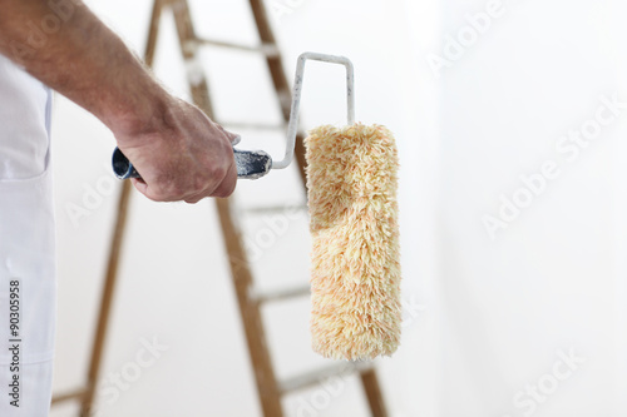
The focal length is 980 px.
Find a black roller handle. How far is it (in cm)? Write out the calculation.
Pixel: (242, 162)
Edges: (113, 165), (271, 163)
Size in the image = √((271 - 113)² + (165 - 163)²) = 158 px
Real size ≈ 12.6 cm
Distance from the camera = focal length · real size / size in the image = 980 · 12.6 / 158 = 78.2 cm
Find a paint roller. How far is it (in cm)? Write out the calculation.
Pixel: (341, 226)
Edges: (299, 58), (376, 356)
Size in the image = √((376 - 299)² + (356 - 58)²) = 308 px
Real size ≈ 24.8 cm
Distance from the camera = focal length · real size / size in the image = 980 · 24.8 / 308 = 78.9 cm
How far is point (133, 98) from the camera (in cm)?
70.3
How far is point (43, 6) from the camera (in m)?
0.67
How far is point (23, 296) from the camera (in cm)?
84.9
